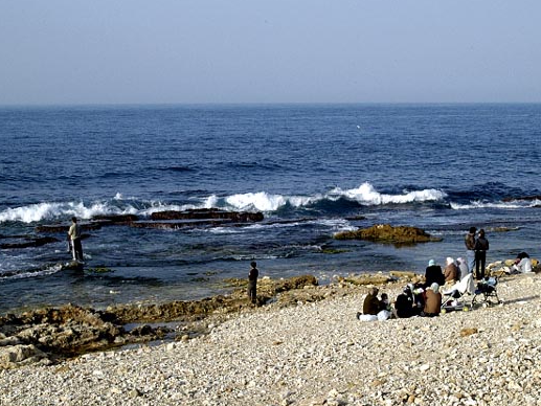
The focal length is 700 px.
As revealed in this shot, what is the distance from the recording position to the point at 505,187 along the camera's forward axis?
44.0 metres

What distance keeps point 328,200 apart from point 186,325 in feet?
74.1

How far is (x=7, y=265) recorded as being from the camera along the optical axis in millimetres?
24902

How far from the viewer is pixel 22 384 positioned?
1281 centimetres

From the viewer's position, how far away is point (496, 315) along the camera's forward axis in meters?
14.9

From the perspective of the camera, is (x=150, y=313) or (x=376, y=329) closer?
(x=376, y=329)

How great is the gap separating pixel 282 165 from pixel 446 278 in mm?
37435

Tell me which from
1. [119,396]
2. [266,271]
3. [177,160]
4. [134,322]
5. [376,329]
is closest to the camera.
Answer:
[119,396]

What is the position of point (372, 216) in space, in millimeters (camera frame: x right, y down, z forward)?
(5191, 669, 35585)

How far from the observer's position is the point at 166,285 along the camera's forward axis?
22.1 m

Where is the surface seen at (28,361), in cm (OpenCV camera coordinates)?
(-492, 323, 1434)

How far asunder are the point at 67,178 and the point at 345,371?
124ft

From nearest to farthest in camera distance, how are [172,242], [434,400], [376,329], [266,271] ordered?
[434,400]
[376,329]
[266,271]
[172,242]

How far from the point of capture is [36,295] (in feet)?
69.1

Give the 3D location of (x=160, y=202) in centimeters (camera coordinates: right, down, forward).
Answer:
(-604, -3, 3852)

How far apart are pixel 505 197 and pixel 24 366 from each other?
33.4m

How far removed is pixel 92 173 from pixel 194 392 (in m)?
39.4

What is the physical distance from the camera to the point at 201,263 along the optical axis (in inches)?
998

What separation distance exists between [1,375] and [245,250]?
14439 mm

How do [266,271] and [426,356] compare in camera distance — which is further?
[266,271]

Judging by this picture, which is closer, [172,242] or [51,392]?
[51,392]

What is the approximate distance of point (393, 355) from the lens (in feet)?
42.2

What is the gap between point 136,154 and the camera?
62104mm
